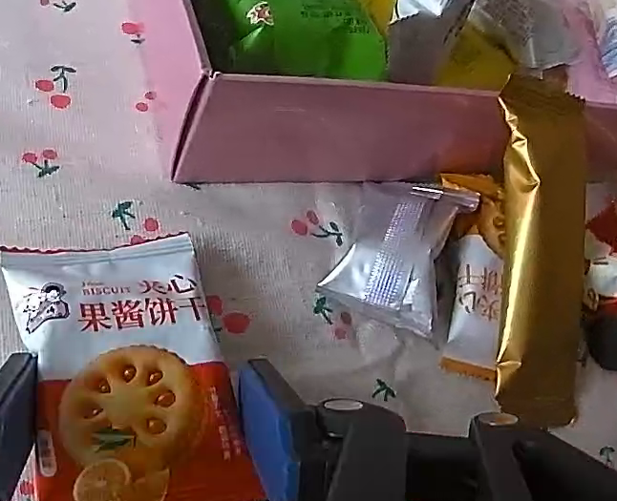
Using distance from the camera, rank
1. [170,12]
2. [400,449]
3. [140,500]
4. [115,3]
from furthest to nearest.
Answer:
[115,3] > [170,12] > [140,500] > [400,449]

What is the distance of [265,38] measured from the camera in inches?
7.46

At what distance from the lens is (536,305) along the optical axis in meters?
0.199

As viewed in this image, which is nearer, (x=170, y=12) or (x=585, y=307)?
(x=170, y=12)

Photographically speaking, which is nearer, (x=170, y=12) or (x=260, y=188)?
(x=170, y=12)

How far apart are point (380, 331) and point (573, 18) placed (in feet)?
0.603

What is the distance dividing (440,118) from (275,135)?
5.2 centimetres

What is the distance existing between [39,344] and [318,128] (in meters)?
0.097

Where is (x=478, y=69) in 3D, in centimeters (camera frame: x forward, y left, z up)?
(25.0, -6.4, 6.4)

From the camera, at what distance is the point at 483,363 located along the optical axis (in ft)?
0.671

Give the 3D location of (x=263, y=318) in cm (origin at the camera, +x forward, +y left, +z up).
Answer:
(18.9, 1.2, -1.8)

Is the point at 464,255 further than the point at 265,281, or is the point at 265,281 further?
the point at 464,255

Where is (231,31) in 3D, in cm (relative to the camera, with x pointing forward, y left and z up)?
(19.7, 2.1, 6.3)

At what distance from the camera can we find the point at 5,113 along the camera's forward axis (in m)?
0.194

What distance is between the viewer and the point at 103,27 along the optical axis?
0.226 metres

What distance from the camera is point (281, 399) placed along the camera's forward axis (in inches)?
4.67

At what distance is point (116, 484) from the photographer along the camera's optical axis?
131 mm

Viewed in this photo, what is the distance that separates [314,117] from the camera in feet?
0.626

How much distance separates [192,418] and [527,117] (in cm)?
13.4

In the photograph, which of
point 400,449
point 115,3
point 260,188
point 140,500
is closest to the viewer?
point 400,449

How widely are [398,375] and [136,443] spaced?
0.085 m

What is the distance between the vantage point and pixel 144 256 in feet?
0.521

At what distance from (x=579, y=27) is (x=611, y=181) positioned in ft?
0.233
